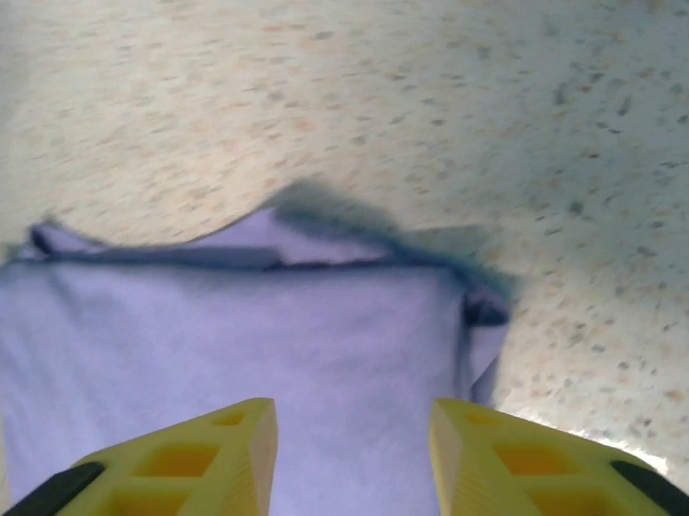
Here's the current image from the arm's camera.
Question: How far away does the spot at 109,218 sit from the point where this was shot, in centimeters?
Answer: 22.2 centimeters

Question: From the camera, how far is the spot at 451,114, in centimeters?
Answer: 13.0 centimeters

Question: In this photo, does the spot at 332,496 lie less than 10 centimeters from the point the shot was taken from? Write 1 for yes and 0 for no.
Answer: 0

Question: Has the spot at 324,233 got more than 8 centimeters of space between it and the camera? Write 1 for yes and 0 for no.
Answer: 1

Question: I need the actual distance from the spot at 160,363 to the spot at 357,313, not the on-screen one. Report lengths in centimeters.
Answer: 12.4 centimeters

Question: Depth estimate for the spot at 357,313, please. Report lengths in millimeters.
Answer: 154 millimeters

